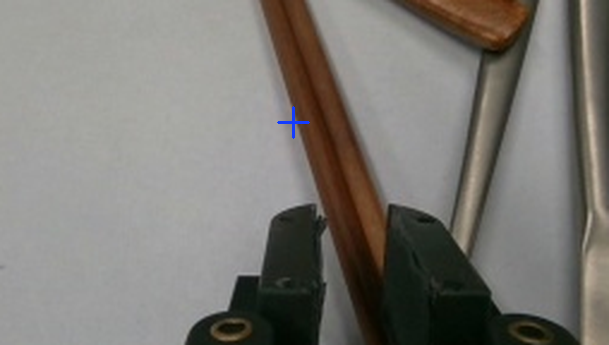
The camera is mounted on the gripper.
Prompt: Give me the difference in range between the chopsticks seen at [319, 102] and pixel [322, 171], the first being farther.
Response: 0.9 inches

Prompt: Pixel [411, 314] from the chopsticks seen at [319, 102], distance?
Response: 3.0 inches

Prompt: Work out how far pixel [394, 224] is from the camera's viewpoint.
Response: 3.5 inches

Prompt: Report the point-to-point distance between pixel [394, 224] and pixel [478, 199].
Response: 2.0 inches

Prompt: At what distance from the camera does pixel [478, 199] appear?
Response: 5.2 inches

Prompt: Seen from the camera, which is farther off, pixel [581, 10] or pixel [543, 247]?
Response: Pixel [581, 10]

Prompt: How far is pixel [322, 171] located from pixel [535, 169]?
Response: 2.3 inches

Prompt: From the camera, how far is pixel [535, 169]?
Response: 5.3 inches

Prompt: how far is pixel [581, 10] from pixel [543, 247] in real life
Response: 2.8 inches

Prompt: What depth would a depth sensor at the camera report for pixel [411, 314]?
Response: 3.0 inches

